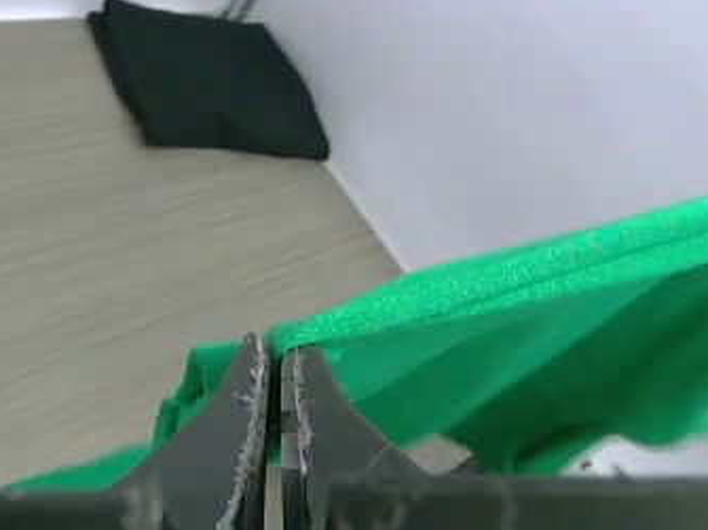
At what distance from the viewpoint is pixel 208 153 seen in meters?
0.994

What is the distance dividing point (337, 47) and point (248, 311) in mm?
438

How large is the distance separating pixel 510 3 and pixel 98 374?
616mm

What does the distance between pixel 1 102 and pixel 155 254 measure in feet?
0.773

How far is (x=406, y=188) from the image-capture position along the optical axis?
1109 millimetres

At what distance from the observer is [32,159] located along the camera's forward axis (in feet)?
2.754

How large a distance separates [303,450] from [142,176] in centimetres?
85.9

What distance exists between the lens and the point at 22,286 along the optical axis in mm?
749

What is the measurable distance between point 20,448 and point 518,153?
2.106 feet

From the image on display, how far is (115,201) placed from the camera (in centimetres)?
86.9

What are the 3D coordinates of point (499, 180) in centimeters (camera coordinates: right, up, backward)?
(17.6, 10.3, -102.3)

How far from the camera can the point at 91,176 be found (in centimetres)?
87.2

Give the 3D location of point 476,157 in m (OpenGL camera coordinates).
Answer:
(0.150, 0.133, -1.035)

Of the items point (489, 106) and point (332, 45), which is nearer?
point (489, 106)

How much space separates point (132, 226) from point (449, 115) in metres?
0.425

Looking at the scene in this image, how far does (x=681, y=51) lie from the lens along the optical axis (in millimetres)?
858

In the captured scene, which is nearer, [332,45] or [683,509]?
[683,509]

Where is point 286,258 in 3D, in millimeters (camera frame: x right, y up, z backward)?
(-80, 8, -964)

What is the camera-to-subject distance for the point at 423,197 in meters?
1.095

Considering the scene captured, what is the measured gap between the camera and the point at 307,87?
1183mm

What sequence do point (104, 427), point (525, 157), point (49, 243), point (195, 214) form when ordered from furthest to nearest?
point (525, 157) → point (195, 214) → point (49, 243) → point (104, 427)

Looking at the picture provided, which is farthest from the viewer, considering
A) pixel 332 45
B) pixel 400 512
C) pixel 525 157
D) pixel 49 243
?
pixel 332 45
